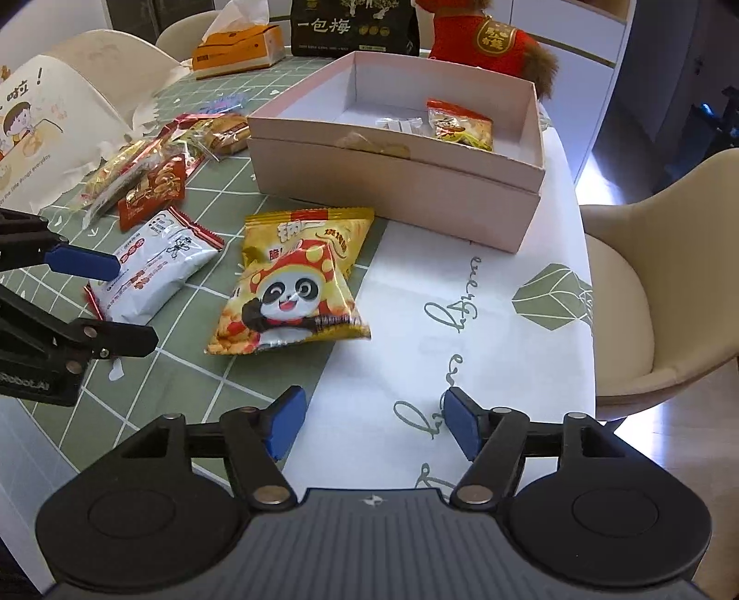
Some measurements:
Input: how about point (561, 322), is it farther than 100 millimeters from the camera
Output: yes
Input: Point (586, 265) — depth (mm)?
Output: 197 millimeters
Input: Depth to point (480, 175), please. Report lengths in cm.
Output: 18.1 centimeters
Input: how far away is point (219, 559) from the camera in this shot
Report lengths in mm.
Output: 38 millimeters
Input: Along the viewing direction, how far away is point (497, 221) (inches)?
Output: 7.9 inches
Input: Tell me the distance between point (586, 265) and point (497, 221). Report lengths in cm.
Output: 7.0 centimeters
